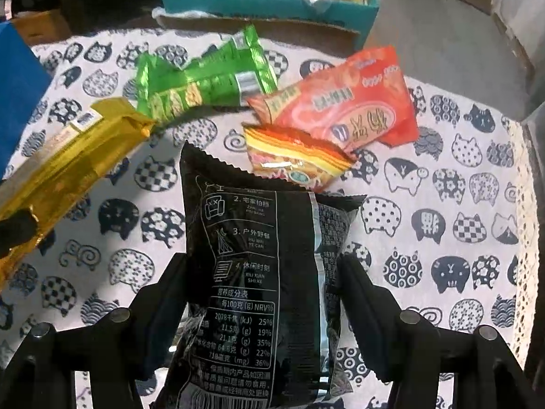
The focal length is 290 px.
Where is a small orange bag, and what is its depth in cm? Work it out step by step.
Pixel: (296, 160)
Edge pixels: (246, 144), (345, 171)
Span in the image = √((345 − 246)² + (171 − 144)²) = 103 px
True span ≈ 7.0 cm
Distance from the camera = focal length × true span / span in the image = 290 × 7.0 / 103 = 19.7 cm
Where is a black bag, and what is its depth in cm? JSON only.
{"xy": [263, 283], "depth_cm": 8.4}
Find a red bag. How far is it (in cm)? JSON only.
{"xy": [347, 107], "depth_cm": 22.1}
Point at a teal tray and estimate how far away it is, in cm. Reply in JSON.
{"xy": [268, 7], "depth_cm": 37.6}
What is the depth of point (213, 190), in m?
0.10
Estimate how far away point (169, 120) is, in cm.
24.4
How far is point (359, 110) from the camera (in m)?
0.22
